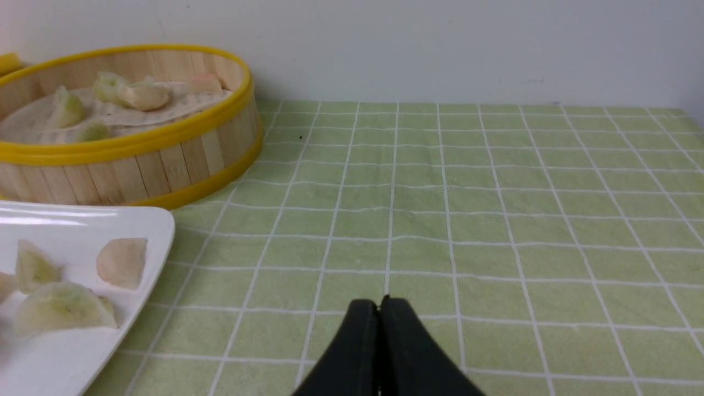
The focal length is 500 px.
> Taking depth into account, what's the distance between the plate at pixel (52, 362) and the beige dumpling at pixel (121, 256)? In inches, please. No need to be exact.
3in
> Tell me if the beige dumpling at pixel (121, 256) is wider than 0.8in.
yep
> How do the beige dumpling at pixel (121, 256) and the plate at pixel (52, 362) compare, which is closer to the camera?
the plate
